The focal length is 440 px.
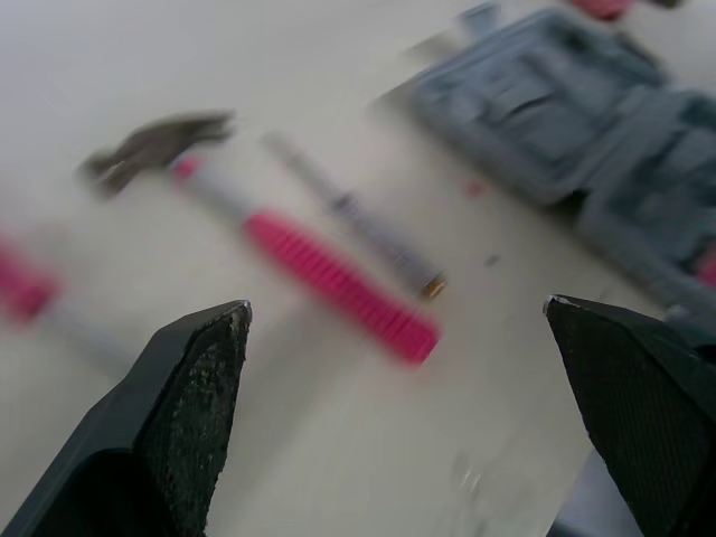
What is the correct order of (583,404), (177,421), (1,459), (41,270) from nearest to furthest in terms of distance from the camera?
(177,421), (583,404), (1,459), (41,270)

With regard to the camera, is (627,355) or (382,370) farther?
(382,370)

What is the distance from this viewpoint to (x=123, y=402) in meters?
0.061

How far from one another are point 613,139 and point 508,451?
0.203 metres

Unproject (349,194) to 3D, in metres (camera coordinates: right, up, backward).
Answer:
(-0.008, 0.039, -0.225)

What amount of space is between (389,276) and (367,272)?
10 mm

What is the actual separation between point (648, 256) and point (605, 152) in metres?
0.070

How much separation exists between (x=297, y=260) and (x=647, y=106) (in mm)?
269

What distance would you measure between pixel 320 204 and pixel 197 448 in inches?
6.28

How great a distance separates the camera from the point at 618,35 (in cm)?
39.4

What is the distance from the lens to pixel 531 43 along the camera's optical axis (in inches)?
13.28

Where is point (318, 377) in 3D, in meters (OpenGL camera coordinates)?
(-0.018, -0.041, -0.172)

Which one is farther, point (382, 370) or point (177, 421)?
point (382, 370)

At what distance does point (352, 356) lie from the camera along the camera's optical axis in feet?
0.589

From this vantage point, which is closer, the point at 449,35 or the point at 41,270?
the point at 41,270

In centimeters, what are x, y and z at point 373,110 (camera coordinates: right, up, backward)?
(0.5, 9.8, -27.1)

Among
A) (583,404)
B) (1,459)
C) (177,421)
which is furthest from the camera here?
(1,459)

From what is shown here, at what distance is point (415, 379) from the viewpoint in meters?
0.179

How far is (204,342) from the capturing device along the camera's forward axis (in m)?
0.076

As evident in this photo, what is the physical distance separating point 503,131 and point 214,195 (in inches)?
6.78

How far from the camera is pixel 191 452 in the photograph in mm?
69

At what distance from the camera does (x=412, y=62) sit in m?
0.307

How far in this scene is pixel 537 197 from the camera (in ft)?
0.817
